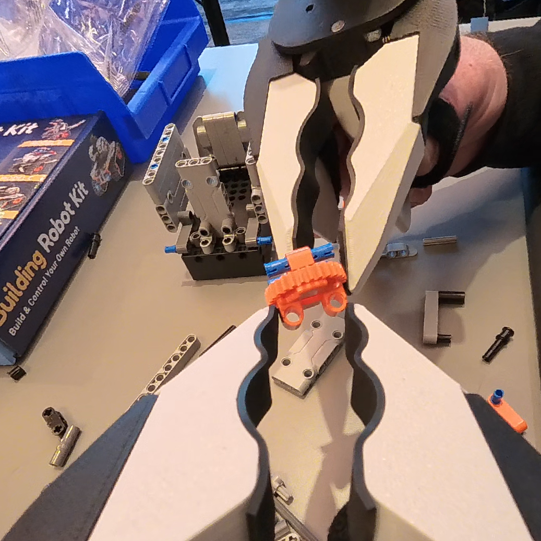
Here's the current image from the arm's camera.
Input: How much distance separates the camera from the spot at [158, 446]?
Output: 8 cm
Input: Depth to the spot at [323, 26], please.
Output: 20 cm
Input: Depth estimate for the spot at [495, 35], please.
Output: 26 cm
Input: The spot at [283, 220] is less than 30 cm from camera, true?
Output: Yes
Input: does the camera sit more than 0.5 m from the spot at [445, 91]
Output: No
